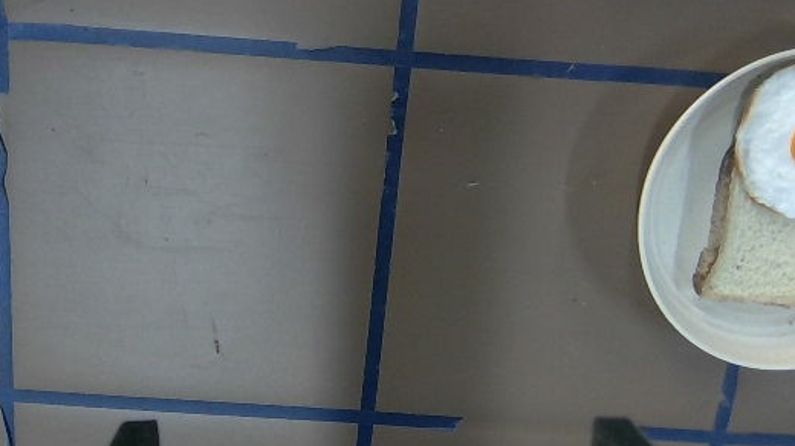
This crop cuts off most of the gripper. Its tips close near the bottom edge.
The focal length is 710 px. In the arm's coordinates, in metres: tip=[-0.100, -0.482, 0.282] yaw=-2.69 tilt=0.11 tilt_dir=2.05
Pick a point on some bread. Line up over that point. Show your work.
Bread: pixel (749, 257)
Spot straight below the gripper: (333, 176)
Gap right in the image ≈ 0.255 m
Gap up in the image ≈ -0.048 m
Image right, in the arm's axes = (cos(yaw), sin(yaw)) = (cos(-2.69), sin(-2.69)) = (-0.900, -0.436)
Image up, in the arm's axes = (-sin(yaw), cos(yaw)) = (0.436, -0.900)
Move = gap right · image right + gap up · image up = 0.255 · (-0.900, -0.436) + (-0.048) · (0.436, -0.900) = (-0.250, -0.068) m
Goal = tip + move = (-0.100, -0.482) + (-0.250, -0.068) = (-0.350, -0.550) m
Length of the move = √((-0.250)² + (-0.068)²) = 0.259 m
Already lined up (within 0.02 m)? 0.259 ≥ 0.02, so no
